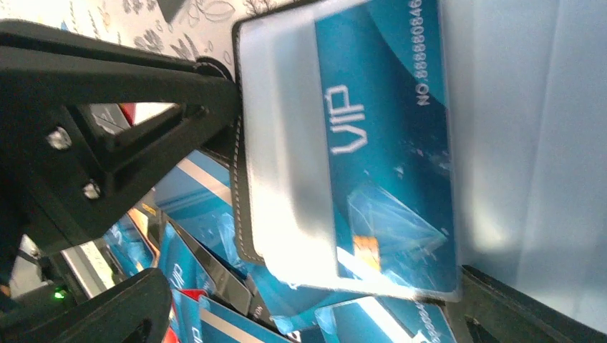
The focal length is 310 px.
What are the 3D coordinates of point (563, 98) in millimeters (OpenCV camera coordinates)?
(63, -19, 74)

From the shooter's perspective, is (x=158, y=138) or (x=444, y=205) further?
(x=158, y=138)

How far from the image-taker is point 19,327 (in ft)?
0.992

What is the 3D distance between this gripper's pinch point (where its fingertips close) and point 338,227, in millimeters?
20

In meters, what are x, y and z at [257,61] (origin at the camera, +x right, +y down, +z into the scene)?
(-0.017, -0.041, 0.113)

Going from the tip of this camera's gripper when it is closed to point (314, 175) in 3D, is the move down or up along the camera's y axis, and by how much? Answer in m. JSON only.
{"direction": "up", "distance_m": 0.034}

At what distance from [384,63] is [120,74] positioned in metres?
0.083

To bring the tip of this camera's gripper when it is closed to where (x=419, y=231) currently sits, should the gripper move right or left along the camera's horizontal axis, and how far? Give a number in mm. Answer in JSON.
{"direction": "right", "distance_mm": 32}

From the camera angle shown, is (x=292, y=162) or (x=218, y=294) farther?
(x=218, y=294)

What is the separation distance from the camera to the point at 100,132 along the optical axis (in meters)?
0.134

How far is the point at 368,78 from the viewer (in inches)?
3.53

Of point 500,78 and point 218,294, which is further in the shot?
point 218,294

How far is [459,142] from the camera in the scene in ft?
0.295

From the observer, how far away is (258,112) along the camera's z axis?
0.116m

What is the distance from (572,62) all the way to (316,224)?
83 mm

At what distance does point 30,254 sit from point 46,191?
0.408 meters

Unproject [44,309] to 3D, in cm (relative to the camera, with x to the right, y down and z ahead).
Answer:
(-27.4, 14.3, 32.0)

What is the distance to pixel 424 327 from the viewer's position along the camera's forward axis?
106 millimetres

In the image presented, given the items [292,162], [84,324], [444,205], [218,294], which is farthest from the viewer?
[218,294]

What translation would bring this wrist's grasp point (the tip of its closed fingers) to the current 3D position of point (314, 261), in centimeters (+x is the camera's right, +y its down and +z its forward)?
(0.2, -0.2, 1.7)

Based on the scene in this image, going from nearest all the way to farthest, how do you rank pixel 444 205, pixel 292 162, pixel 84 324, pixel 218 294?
pixel 84 324 → pixel 444 205 → pixel 292 162 → pixel 218 294

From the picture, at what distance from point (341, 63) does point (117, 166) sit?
0.097 metres

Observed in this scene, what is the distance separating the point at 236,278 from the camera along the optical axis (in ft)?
0.541

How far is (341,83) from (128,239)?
0.224 m

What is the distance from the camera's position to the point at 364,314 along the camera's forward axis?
11.9 cm

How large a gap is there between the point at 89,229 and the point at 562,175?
14.8 cm

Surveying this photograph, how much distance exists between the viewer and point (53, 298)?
12.99 inches
